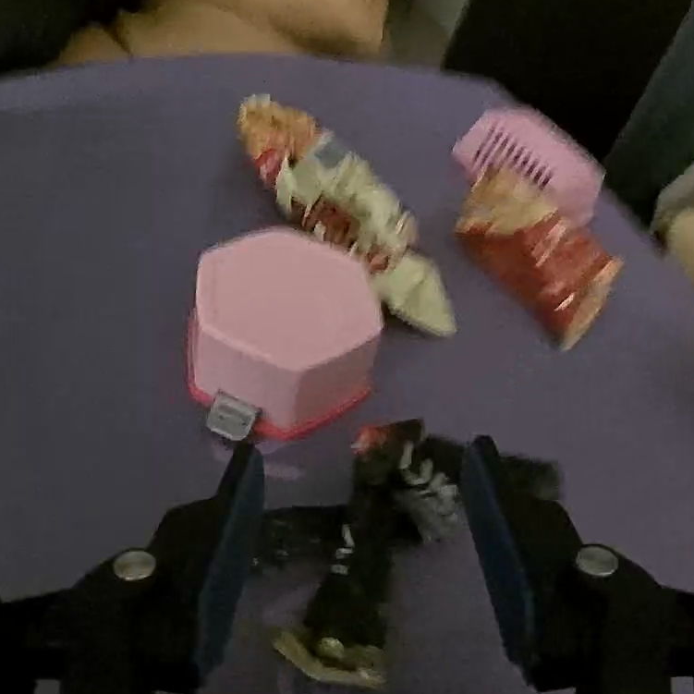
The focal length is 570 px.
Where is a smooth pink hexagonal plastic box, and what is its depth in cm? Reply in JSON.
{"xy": [284, 323], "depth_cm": 16.9}
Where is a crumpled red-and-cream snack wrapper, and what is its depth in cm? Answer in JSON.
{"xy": [344, 203], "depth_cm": 23.7}
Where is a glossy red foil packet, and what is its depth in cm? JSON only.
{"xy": [542, 259], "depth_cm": 24.3}
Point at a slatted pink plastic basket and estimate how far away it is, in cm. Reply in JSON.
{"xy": [529, 166], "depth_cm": 29.7}
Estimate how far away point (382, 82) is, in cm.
39.2
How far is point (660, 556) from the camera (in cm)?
17.7
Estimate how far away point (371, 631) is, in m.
0.12
